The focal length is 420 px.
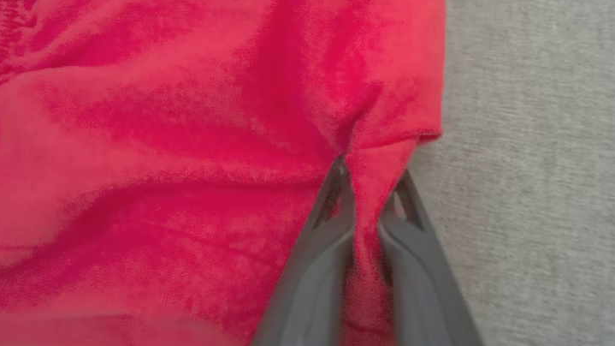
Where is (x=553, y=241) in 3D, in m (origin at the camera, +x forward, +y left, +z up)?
(0.102, -0.063, -0.018)

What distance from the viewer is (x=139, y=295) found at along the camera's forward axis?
0.112 metres

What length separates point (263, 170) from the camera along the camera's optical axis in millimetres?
113

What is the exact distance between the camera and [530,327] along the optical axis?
0.323 feet

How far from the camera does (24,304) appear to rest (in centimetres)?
12.0

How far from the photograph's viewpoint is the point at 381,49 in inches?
3.88

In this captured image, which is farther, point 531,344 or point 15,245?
point 15,245

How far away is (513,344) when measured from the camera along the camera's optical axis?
98 mm

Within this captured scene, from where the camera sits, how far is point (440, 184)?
11.1cm

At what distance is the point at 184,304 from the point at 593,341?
98mm

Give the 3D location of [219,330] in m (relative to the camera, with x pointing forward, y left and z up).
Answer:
(0.106, 0.020, -0.036)

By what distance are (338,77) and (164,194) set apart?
55 mm

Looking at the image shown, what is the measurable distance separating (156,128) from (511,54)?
104 mm

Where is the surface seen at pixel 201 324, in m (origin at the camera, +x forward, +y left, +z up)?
(0.107, 0.024, -0.035)

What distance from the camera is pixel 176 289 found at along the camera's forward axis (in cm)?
11.2

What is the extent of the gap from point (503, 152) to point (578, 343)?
0.164ft

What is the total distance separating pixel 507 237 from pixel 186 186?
0.084 metres

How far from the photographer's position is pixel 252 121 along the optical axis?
0.363ft

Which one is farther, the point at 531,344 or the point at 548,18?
the point at 548,18

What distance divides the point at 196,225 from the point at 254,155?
0.076 ft
